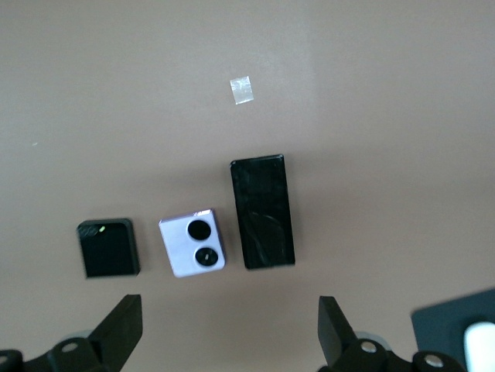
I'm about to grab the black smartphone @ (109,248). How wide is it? Around 3.0 inches, I'd say.
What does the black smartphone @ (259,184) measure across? 2.7 inches or so.
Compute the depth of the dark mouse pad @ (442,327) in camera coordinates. 18.2 inches from the camera.
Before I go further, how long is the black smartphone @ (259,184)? That's around 6.1 inches.
